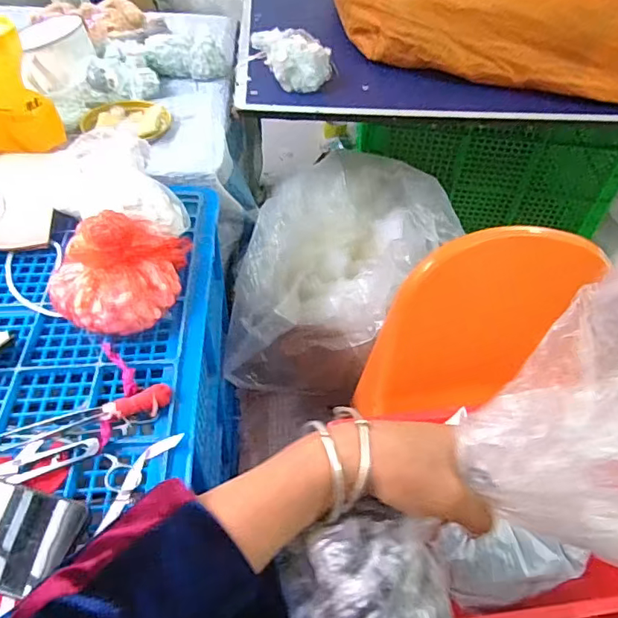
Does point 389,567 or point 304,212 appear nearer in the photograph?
point 389,567

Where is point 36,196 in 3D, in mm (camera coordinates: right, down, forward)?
(-351, -144, 651)

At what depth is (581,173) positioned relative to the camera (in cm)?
120.0

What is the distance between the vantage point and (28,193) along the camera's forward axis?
649 mm

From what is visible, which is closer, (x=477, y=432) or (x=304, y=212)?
(x=477, y=432)

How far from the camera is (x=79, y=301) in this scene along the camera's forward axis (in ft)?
1.78

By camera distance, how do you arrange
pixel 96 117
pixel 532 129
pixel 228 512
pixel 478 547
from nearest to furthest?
pixel 228 512, pixel 478 547, pixel 96 117, pixel 532 129

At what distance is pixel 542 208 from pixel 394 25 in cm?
61.6

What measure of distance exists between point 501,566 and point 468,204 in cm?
96.2

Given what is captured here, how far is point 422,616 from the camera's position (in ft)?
1.01

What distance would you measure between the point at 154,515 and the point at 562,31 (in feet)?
3.09

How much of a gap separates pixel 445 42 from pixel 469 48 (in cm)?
4.3

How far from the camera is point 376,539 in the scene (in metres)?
0.32

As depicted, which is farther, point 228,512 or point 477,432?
point 477,432

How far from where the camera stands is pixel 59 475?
471 mm

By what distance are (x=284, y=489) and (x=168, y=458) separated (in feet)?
0.70

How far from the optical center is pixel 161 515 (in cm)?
29.2

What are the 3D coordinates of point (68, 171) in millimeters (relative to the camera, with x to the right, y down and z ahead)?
(-306, -175, 645)

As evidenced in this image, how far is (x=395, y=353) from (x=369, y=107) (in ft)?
1.58

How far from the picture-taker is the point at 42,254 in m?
0.66

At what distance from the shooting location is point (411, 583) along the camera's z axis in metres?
0.32

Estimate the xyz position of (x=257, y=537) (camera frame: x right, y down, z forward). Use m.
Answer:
(-0.030, 0.134, 0.297)

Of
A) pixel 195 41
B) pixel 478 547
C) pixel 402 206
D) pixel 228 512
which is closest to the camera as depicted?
pixel 228 512
